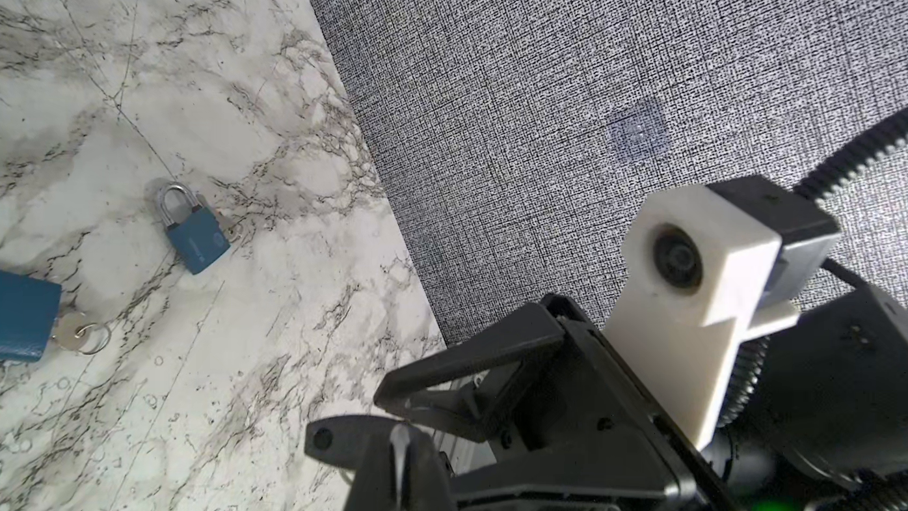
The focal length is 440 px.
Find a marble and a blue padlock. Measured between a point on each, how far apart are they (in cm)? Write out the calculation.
Marble: pixel (36, 34), depth ≈ 27.1 cm
Blue padlock: pixel (196, 235), depth ≈ 31.5 cm
Difference across the image ≈ 14.4 cm
Depth difference = 31.5 - 27.1 = 4.4 cm
Distance = √(difference across the image² + depth difference²) = √(14.4² + 4.4²) = 15.1 cm
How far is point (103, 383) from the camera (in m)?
0.247
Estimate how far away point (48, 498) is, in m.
0.212
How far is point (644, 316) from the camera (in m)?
0.164
